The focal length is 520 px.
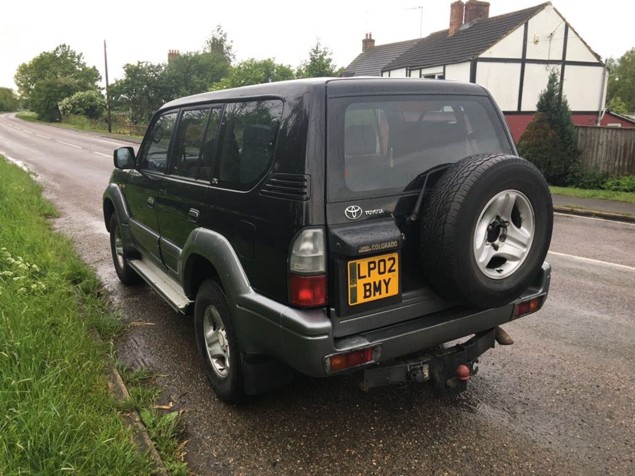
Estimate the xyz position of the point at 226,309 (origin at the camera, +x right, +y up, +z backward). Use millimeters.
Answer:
(-548, -429, -3100)

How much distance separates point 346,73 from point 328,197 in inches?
1317

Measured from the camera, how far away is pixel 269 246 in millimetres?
2686

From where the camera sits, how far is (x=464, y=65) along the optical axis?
81.4 ft

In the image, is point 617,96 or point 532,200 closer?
point 532,200

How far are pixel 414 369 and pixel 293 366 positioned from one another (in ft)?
2.19

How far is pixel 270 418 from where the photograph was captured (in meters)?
3.19

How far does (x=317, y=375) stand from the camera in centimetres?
254

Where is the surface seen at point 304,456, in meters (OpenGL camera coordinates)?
(-0.07, -1.19, -2.82)

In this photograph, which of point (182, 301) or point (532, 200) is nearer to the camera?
point (532, 200)

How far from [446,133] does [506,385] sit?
178 centimetres

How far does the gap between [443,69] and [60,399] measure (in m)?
26.2

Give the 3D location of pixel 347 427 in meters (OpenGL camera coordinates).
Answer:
(0.18, -1.13, -3.07)

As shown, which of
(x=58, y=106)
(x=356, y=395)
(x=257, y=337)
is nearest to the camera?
(x=257, y=337)

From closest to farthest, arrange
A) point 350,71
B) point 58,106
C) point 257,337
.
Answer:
point 257,337
point 350,71
point 58,106

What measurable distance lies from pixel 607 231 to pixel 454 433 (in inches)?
288

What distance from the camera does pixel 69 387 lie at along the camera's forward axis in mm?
3016

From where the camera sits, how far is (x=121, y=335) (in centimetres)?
443

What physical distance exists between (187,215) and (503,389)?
2.46 metres

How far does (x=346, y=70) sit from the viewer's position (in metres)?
35.5

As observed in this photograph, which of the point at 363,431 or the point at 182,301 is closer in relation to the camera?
the point at 363,431

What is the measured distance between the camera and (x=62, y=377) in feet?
10.1

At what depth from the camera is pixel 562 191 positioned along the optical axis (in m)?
13.4
